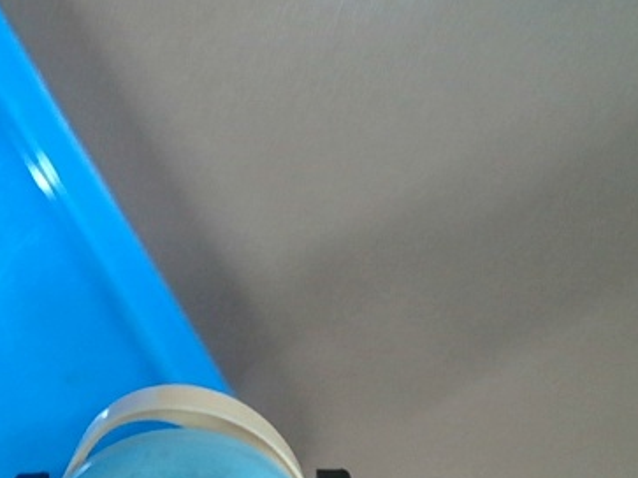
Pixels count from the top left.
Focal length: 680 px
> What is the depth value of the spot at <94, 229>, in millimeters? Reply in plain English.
I'd say 214 millimeters.
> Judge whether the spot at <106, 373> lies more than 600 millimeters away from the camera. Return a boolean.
False
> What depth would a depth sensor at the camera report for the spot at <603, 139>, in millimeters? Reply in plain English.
Around 260 millimeters.
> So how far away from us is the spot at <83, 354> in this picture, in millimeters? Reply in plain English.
I'd say 246 millimeters.
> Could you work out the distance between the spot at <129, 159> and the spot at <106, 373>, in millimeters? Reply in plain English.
Estimated: 81 millimeters.
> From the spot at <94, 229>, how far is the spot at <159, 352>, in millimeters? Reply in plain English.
Just about 46 millimeters.
